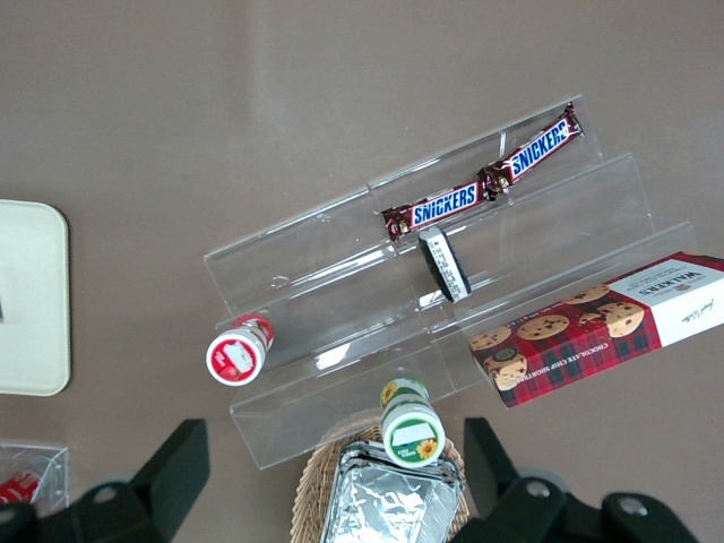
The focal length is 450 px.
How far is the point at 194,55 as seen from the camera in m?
0.540

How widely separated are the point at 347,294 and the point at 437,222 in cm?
15.0

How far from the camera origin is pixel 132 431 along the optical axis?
600mm

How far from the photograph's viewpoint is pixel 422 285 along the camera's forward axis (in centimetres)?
58.2

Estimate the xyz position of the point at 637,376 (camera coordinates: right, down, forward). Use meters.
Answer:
(0.361, 0.145, 0.608)

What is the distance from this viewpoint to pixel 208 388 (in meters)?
0.597

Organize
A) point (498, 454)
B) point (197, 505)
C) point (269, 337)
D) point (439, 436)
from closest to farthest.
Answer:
point (498, 454) → point (439, 436) → point (269, 337) → point (197, 505)

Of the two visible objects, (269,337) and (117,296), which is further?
(117,296)

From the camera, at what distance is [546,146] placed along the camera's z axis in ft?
1.654

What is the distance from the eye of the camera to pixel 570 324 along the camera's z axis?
381 millimetres

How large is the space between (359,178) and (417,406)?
0.313 m

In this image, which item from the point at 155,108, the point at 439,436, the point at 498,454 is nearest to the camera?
the point at 498,454

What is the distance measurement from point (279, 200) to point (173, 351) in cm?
24.1

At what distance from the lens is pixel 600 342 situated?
0.363m

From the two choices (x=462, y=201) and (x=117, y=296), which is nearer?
(x=462, y=201)

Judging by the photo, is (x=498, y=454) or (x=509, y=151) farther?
(x=509, y=151)

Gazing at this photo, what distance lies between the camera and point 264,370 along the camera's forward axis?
576mm

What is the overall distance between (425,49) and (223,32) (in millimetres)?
243

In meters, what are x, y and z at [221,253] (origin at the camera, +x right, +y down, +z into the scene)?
(-0.186, -0.018, 0.566)

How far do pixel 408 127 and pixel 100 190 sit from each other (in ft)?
1.280

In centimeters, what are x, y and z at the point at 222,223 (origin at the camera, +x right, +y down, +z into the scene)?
(-18.4, -5.6, 56.4)

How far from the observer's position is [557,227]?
0.574m

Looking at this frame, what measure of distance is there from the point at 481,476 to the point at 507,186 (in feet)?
1.401
